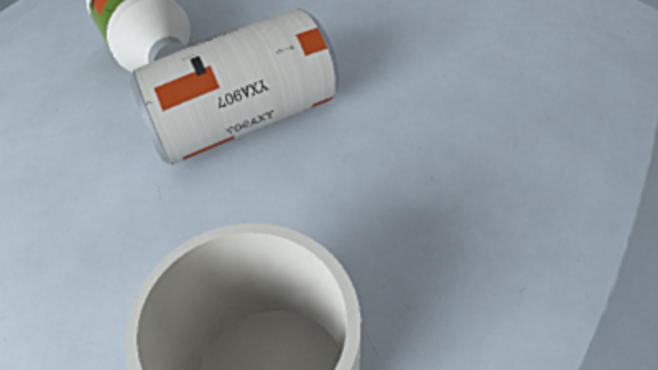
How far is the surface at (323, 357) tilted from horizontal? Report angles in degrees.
0
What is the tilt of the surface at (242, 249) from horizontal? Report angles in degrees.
90
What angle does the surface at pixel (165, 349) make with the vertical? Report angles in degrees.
0
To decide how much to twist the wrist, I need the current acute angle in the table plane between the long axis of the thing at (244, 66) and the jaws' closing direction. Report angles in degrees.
25
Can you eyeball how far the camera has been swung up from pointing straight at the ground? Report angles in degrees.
40
